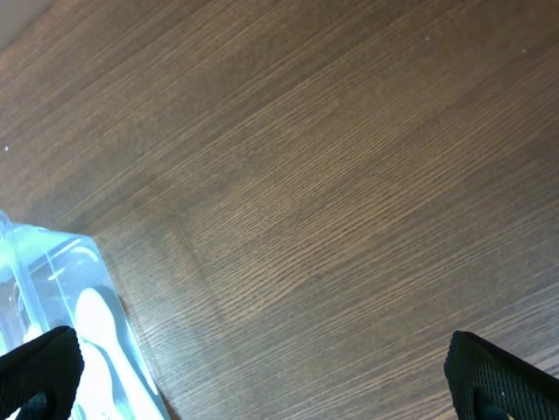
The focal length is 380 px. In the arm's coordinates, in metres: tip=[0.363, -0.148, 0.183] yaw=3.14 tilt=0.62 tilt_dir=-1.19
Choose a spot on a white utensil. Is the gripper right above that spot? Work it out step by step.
White utensil: at (94, 324)
Where the gripper would land: (331, 292)
Offset right in the image ≈ -0.204 m
Offset up in the image ≈ -0.033 m
Image right, in the arm's axes = (cos(yaw), sin(yaw)) = (cos(3.14), sin(3.14)) = (-1.000, 0.002)
Image up, in the arm's axes = (-sin(yaw), cos(yaw)) = (-0.002, -1.000)
Move = offset right · image right + offset up · image up = -0.204 · (-1.000, 0.002) + (-0.033) · (-0.002, -1.000) = (0.204, 0.033) m
New position = tip + move = (0.363, -0.148) + (0.204, 0.033) = (0.567, -0.115) m
Length of the move = √(0.204² + 0.033²) = 0.207 m
Lined up (within 0.02 m)? 0.207 ≥ 0.02, so no
